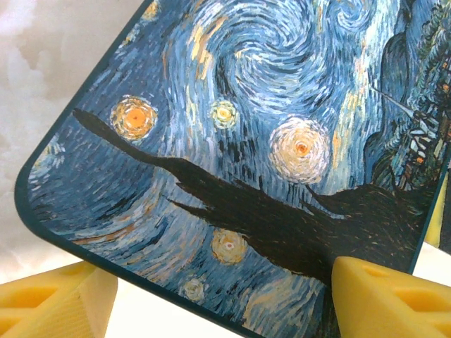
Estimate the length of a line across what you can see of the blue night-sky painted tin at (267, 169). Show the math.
Actual size ≈ 13.9 cm
Opposite edges: (22, 169), (444, 169)
Size in pixels = 444 - 22 = 422 px
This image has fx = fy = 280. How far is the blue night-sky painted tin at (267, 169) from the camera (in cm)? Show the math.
Distance from the camera = focal length * actual size / size in pixels = 280 * 13.9 / 422 = 9.2 cm
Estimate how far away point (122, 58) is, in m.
0.078
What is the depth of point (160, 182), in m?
0.078
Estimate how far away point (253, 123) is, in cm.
8.6
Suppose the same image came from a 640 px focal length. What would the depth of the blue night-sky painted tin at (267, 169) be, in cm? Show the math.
Distance from the camera = focal length * actual size / size in pixels = 640 * 13.9 / 422 = 21.1 cm
